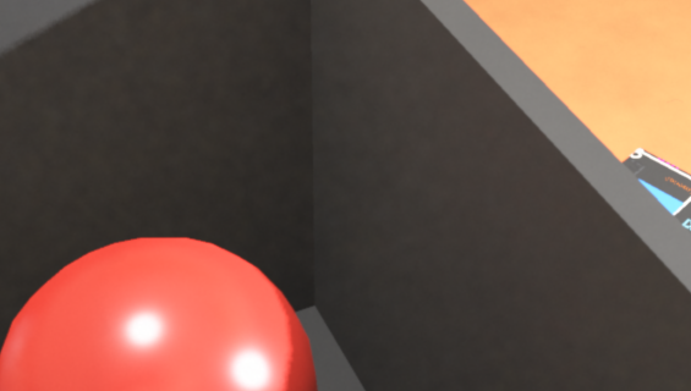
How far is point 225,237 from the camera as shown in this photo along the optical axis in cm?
49.7

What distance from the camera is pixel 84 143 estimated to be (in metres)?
0.43

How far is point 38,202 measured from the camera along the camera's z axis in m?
0.44

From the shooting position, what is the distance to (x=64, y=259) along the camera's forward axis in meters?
0.47

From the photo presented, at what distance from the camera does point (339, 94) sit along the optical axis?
1.436 ft

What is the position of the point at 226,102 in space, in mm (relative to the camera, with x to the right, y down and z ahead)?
(-45, -36, 451)

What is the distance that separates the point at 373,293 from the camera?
1.530 feet

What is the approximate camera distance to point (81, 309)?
10.71 inches

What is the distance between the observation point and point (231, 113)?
455mm

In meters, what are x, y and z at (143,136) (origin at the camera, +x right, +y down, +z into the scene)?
(-0.076, -0.022, 0.444)

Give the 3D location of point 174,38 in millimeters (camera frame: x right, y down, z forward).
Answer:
(-61, -56, 422)

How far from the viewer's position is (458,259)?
37.9 cm
